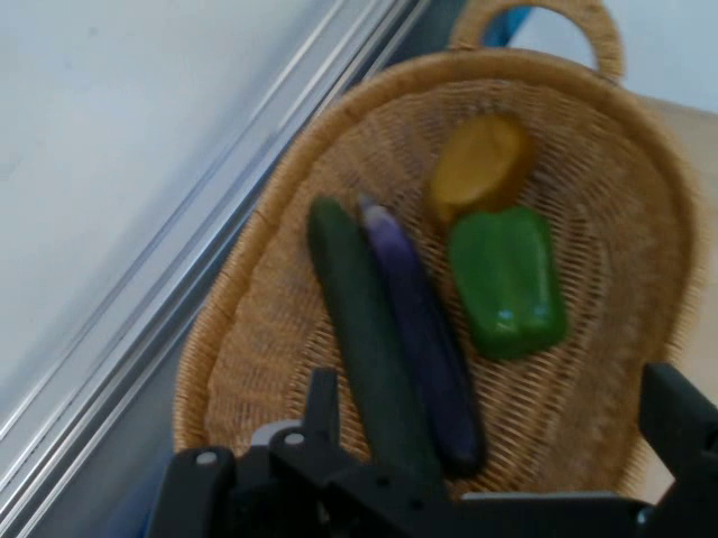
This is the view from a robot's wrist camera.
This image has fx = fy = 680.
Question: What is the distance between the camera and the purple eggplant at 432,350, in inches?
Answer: 16.0 inches

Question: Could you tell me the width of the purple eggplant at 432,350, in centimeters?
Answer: 3.1 centimeters

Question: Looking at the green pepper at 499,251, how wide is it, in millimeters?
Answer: 57 millimeters

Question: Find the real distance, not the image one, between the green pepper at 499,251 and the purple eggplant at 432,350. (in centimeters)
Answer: 7.1 centimeters

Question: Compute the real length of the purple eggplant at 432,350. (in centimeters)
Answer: 18.2 centimeters

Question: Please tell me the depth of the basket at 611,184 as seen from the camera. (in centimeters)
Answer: 42.8 centimeters

